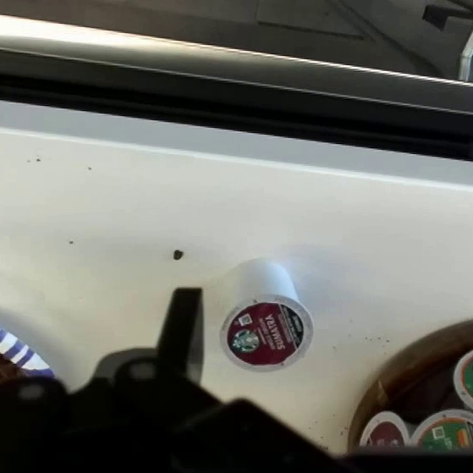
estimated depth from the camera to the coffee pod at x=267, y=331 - 320 mm
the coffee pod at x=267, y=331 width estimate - 45 mm
